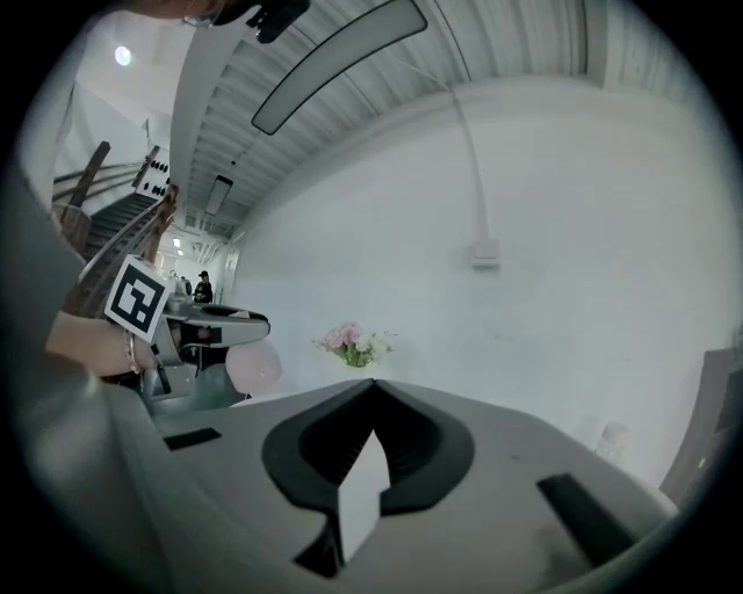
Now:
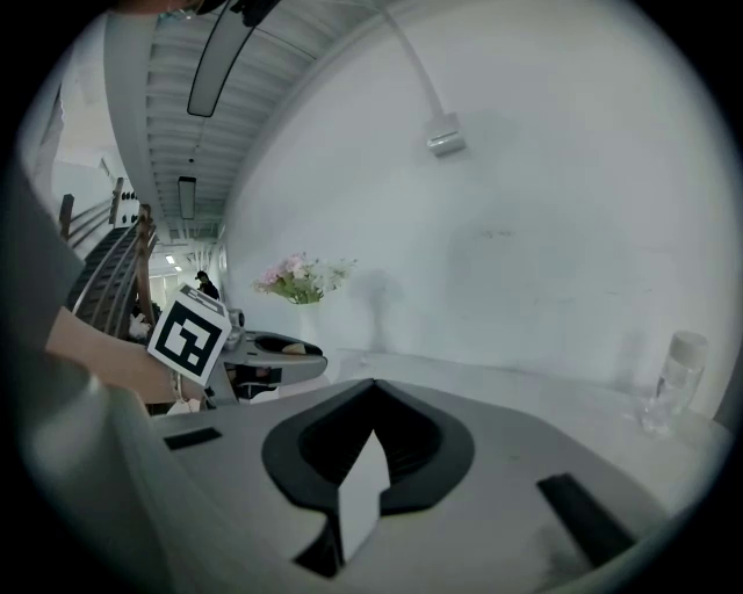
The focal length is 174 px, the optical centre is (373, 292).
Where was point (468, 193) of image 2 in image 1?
[490, 303]
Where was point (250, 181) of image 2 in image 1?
[285, 205]
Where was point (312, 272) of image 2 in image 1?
[373, 347]
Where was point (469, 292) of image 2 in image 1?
[475, 375]
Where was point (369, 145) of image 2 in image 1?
[420, 234]
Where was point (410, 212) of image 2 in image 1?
[443, 305]
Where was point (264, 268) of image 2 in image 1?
[282, 295]
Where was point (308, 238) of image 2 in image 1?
[342, 290]
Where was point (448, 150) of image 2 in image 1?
[484, 266]
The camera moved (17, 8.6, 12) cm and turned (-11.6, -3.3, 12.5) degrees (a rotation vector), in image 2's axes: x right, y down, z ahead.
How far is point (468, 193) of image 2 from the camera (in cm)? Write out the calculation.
Same point in image 1: (490, 303)
Lens distortion: too large to triangulate
Depth ≈ 34.9 cm
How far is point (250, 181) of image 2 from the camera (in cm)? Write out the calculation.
Same point in image 1: (285, 205)
Lens distortion: too large to triangulate
Depth ≈ 126.4 cm
